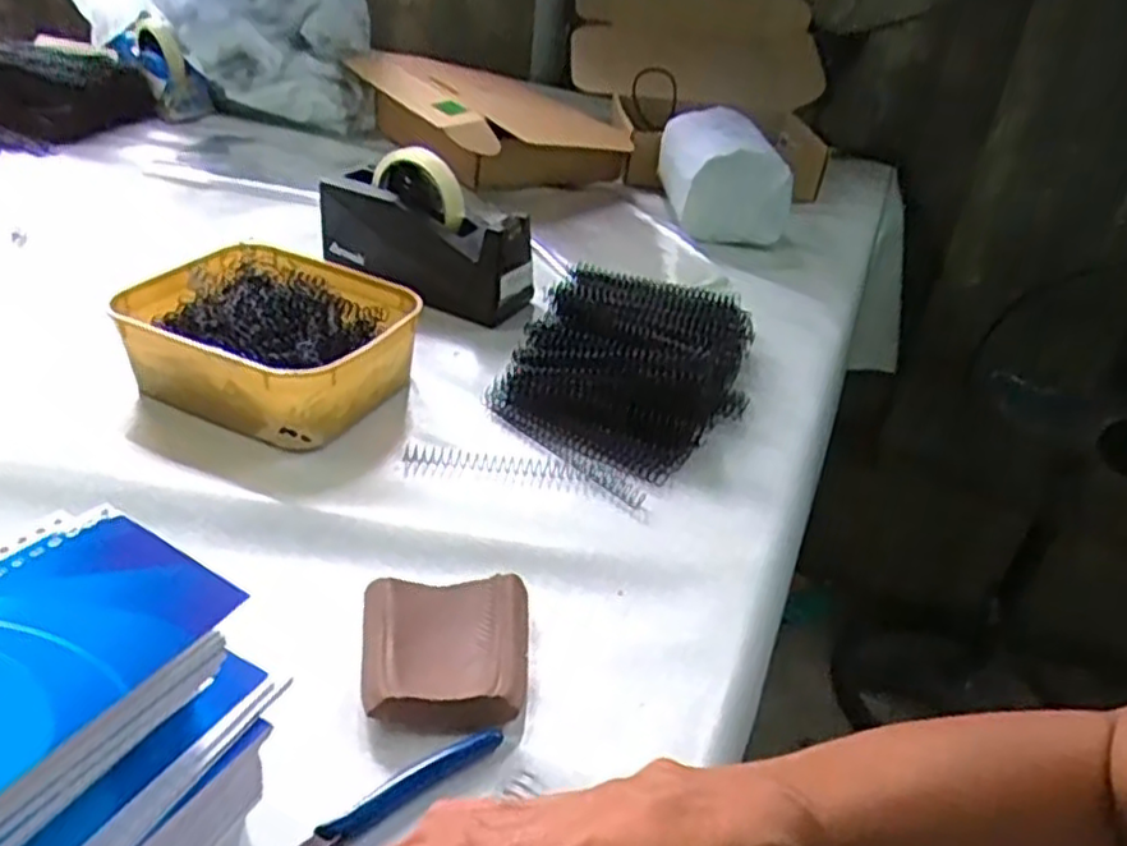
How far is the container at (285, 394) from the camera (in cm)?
64.5
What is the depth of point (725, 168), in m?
0.972
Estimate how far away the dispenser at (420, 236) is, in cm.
78.7
